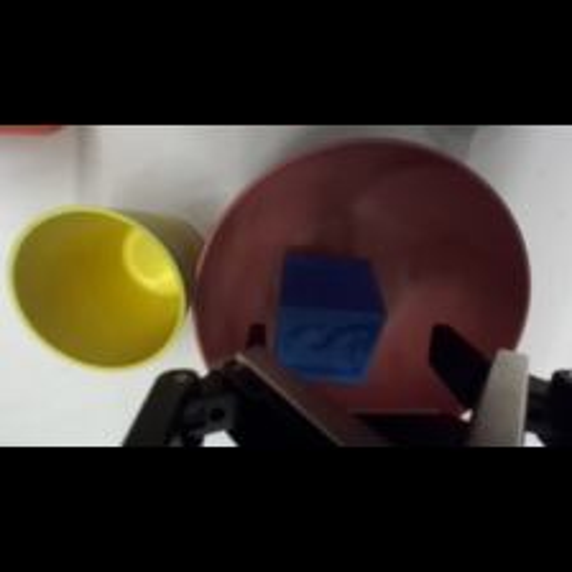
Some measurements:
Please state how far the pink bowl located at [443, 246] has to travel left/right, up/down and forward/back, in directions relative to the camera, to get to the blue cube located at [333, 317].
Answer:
left 7.4 cm; down 4.1 cm; back 3.9 cm
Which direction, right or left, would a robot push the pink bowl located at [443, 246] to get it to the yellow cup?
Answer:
left
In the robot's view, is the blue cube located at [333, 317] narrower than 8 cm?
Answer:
yes
